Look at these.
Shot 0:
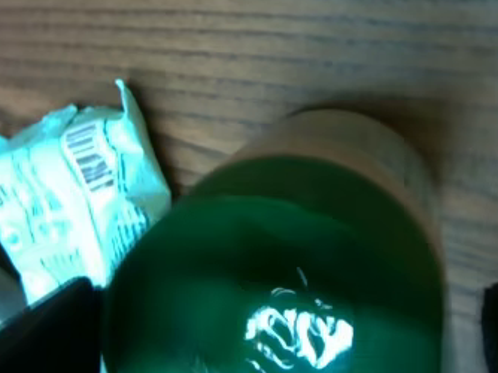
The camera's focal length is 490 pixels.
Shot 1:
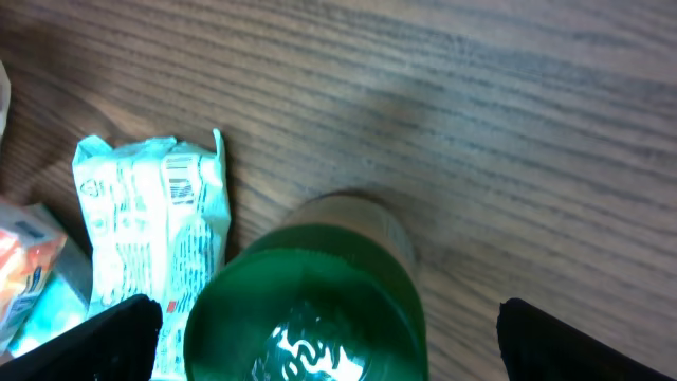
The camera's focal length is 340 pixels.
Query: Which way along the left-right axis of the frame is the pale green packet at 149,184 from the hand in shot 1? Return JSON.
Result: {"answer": "left"}
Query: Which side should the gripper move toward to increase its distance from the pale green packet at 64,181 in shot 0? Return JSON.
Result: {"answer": "right"}
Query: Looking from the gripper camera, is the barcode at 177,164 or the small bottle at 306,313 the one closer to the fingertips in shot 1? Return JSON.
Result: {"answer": "small bottle"}
